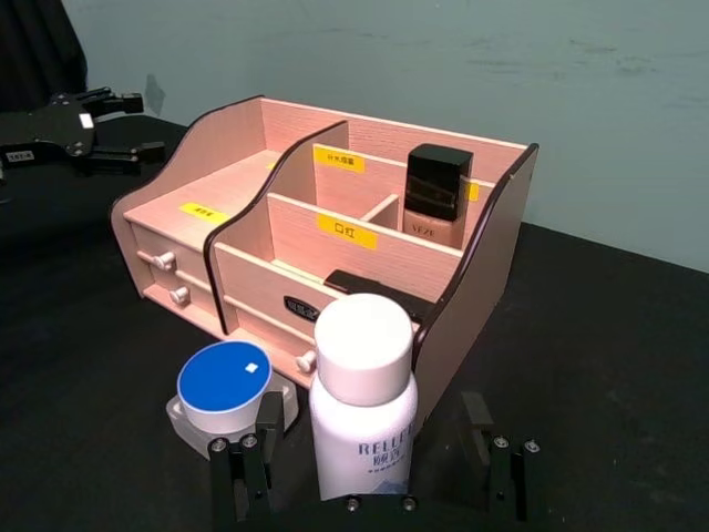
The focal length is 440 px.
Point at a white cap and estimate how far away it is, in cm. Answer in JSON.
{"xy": [362, 329], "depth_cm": 15.6}
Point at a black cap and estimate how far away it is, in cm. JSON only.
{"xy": [437, 169], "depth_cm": 27.5}
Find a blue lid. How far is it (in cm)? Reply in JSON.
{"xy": [227, 374], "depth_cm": 25.3}
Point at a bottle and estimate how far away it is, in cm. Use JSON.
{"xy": [362, 392], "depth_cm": 15.3}
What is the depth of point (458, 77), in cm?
47.8
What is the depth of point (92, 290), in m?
0.41
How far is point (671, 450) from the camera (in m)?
0.27
